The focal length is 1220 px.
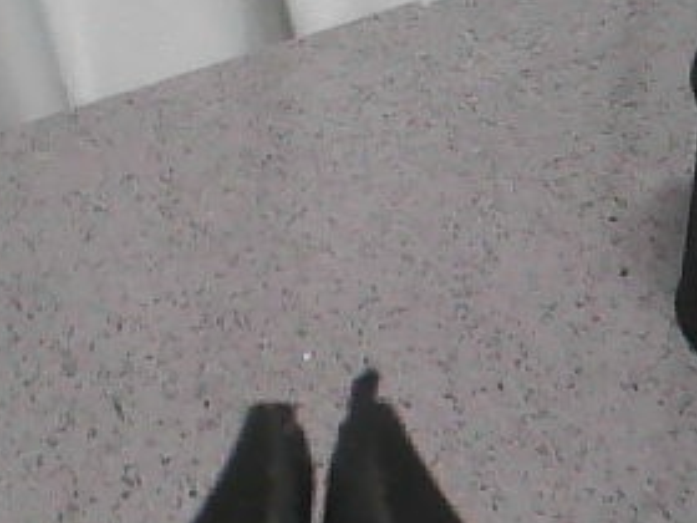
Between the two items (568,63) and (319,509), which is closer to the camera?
(319,509)

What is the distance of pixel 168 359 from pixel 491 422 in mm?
113

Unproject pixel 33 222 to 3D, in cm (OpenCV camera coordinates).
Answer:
(-12.6, -1.5, 48.9)

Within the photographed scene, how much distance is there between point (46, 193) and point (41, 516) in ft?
0.547

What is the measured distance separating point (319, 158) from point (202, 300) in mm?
94

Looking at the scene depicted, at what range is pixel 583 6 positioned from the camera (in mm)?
591

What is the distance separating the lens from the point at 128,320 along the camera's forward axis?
0.442 metres

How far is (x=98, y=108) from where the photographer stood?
55.2 centimetres

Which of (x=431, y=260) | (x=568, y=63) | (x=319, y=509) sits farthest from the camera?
(x=568, y=63)

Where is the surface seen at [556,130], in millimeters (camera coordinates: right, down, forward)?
(87, -55, 515)

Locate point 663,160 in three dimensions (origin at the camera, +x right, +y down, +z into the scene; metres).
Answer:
(0.126, -0.041, 0.493)

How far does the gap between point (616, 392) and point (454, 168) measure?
0.133 meters

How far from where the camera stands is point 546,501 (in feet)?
1.217

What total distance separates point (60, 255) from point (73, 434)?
0.093 meters

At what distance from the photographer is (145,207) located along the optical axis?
49.2cm

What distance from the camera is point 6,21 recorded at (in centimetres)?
53.7

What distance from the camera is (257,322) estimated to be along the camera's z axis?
0.437m

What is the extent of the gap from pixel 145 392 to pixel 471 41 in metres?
0.249

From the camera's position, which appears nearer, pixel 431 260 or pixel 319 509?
pixel 319 509

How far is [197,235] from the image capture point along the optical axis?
476 mm

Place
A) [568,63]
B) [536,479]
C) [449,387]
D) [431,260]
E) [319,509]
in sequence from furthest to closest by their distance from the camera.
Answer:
[568,63]
[431,260]
[449,387]
[536,479]
[319,509]

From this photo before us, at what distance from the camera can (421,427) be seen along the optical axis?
0.397 metres
